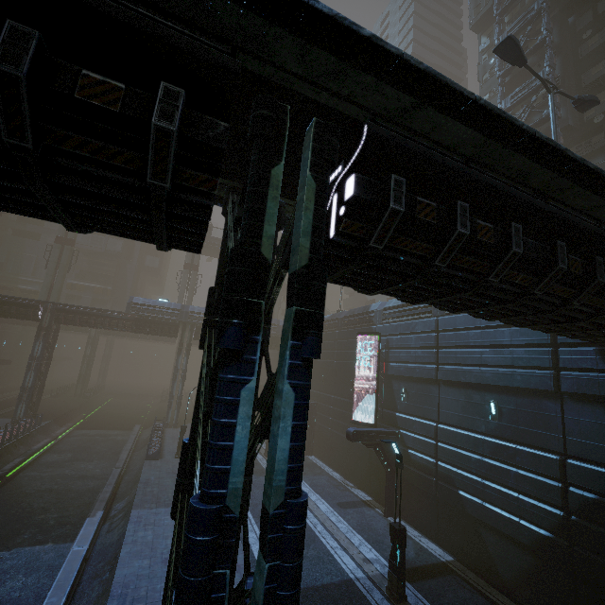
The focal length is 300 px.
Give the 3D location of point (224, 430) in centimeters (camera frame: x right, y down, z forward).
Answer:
(-90, 148, 350)

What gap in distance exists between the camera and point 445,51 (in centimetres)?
5444

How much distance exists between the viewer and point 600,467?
10.4 meters

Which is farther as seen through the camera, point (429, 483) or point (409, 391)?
point (409, 391)

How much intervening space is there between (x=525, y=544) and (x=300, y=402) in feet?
47.9

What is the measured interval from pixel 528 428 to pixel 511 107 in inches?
1221

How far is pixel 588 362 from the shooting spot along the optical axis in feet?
36.4

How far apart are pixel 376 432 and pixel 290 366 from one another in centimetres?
1683

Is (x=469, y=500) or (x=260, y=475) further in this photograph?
(x=260, y=475)

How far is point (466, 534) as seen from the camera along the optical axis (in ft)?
47.1

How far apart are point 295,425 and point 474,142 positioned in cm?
517

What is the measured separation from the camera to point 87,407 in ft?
145

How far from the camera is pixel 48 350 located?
31812mm

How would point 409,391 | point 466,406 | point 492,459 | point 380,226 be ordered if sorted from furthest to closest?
1. point 409,391
2. point 466,406
3. point 492,459
4. point 380,226

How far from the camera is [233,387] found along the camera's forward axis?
3.61 metres

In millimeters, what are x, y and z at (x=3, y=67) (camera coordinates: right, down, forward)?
(-2739, -2151, 2770)

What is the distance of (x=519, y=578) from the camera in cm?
1210

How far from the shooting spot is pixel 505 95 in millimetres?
30438

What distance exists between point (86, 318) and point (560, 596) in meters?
39.6

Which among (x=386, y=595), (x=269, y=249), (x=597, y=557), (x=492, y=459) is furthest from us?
(x=492, y=459)

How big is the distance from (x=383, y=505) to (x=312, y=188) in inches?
864

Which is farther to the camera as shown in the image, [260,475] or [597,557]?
[260,475]

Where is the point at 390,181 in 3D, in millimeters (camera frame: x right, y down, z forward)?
(1301, -1774, 4453)
